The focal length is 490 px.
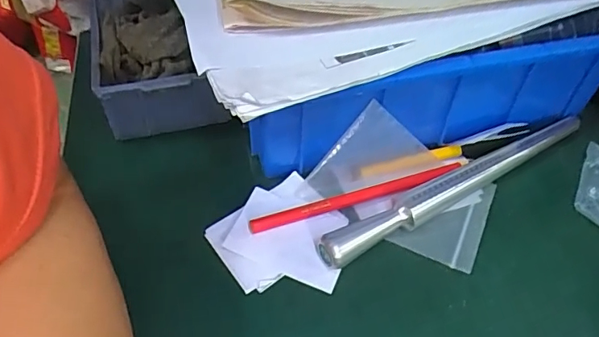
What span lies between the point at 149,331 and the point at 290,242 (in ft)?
0.319

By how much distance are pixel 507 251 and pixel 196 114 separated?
24.0cm

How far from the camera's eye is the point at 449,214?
0.333m

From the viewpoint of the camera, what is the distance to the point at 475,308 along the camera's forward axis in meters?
0.294

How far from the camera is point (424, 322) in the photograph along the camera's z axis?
0.937ft

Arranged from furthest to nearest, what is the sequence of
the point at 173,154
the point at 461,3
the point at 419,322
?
the point at 173,154
the point at 461,3
the point at 419,322

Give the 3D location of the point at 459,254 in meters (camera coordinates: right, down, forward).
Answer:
(0.102, 0.055, 0.312)

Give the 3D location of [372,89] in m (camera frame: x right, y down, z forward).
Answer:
(0.044, -0.048, 0.299)

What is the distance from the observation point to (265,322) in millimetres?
285

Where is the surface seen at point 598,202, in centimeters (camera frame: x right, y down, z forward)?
(20.5, 2.3, 33.6)

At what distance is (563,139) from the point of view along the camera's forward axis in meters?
0.376

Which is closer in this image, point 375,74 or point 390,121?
point 375,74

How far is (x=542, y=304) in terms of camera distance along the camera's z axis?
299 millimetres

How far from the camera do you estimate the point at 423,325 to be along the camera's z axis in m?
0.285

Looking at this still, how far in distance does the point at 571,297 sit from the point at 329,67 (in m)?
0.205

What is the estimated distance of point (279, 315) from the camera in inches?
11.37

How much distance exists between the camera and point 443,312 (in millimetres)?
290

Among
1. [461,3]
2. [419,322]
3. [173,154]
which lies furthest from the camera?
[173,154]

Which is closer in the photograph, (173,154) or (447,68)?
(447,68)

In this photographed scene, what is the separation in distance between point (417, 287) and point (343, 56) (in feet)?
0.486

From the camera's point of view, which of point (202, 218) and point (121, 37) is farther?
point (121, 37)

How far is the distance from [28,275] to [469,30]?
0.279 metres

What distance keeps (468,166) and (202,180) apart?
0.186 meters
